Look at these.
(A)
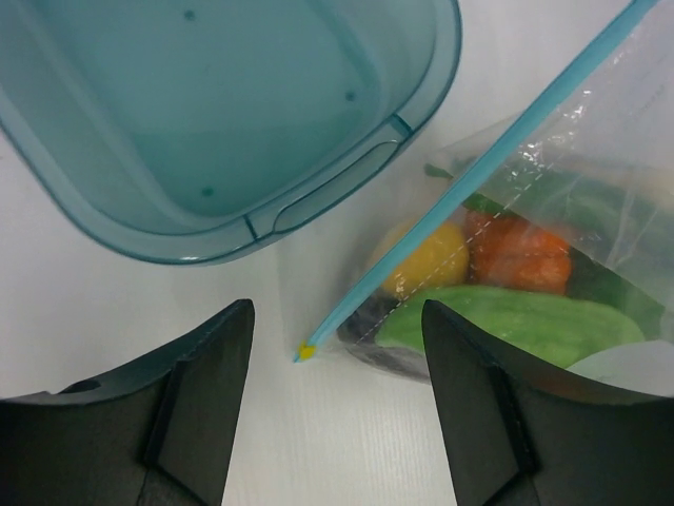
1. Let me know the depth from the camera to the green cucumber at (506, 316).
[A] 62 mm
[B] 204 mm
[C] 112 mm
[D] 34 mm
[B] 204 mm
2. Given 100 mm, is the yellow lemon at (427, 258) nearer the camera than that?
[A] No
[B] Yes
[A] No
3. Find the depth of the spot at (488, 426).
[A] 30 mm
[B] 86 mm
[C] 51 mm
[B] 86 mm
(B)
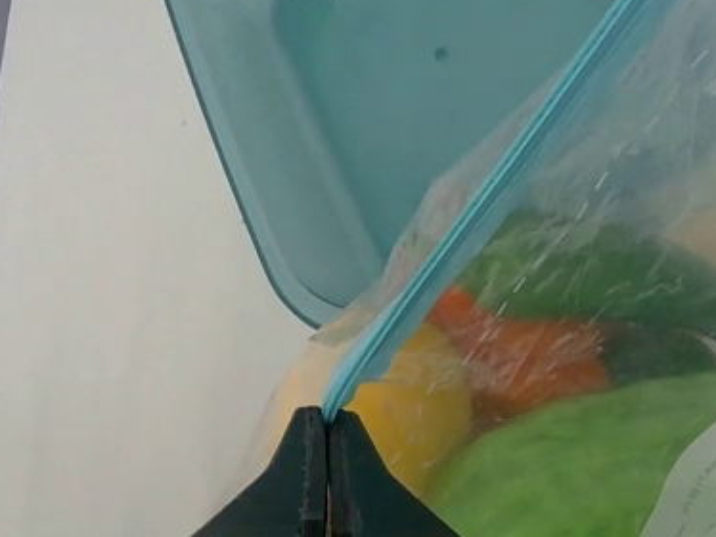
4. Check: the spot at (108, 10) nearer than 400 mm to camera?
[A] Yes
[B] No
[B] No
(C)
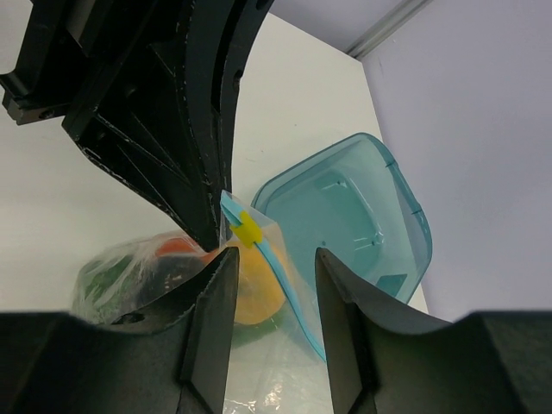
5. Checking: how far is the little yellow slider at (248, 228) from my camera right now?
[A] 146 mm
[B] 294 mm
[A] 146 mm
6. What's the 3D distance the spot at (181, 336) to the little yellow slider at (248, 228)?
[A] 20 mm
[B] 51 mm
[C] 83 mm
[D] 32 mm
[C] 83 mm
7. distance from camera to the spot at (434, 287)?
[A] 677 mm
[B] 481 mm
[A] 677 mm
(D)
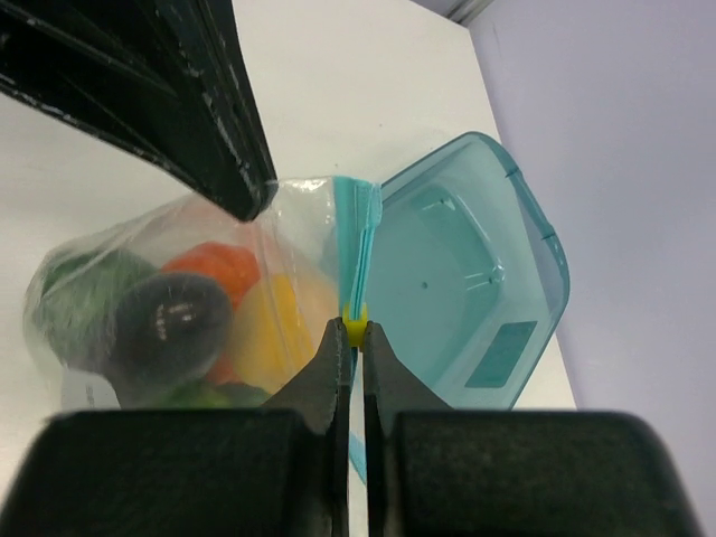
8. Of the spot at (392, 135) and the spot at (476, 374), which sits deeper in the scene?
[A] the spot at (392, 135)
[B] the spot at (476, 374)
[A] the spot at (392, 135)
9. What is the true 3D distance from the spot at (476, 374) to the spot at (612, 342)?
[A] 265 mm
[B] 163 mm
[A] 265 mm
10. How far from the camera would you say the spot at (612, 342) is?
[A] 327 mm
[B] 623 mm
[B] 623 mm
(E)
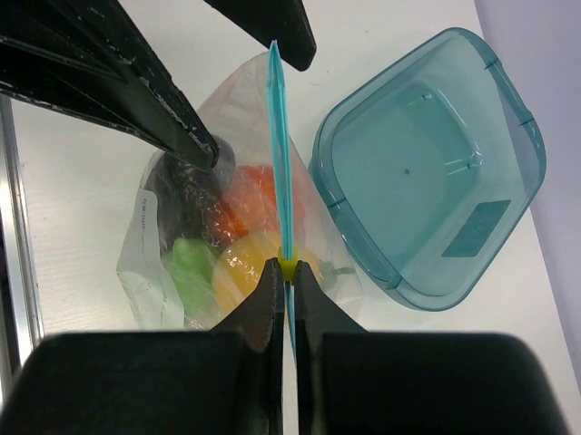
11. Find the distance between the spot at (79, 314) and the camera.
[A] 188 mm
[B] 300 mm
[B] 300 mm
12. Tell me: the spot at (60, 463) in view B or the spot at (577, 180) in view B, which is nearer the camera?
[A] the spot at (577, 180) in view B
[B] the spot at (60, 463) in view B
[A] the spot at (577, 180) in view B
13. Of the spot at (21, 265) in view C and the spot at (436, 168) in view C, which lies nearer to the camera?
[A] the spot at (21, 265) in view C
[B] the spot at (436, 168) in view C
[A] the spot at (21, 265) in view C
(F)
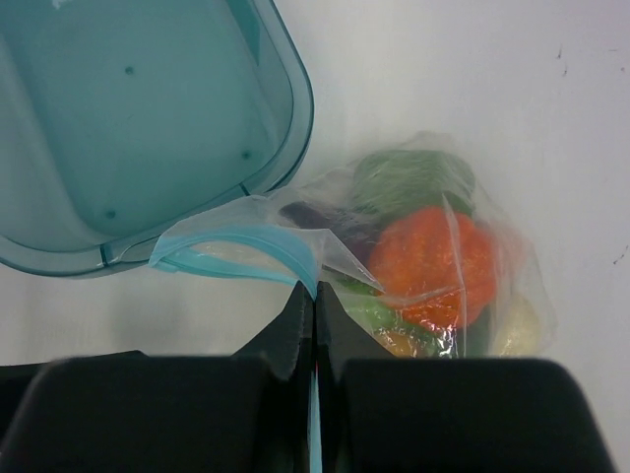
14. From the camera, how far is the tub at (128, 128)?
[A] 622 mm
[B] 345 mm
[B] 345 mm
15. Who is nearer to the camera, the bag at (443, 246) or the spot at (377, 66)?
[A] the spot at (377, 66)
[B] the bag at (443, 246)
[B] the bag at (443, 246)
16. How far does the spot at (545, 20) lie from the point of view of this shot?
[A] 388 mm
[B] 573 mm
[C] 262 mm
[A] 388 mm
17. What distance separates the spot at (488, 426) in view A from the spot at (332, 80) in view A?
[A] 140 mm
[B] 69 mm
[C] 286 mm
[C] 286 mm
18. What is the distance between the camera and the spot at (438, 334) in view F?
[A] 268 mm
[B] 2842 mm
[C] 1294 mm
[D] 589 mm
[A] 268 mm
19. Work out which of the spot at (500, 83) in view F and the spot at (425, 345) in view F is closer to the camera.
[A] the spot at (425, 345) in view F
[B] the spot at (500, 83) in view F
[A] the spot at (425, 345) in view F
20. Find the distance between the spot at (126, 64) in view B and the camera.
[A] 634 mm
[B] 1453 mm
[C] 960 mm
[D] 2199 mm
[A] 634 mm
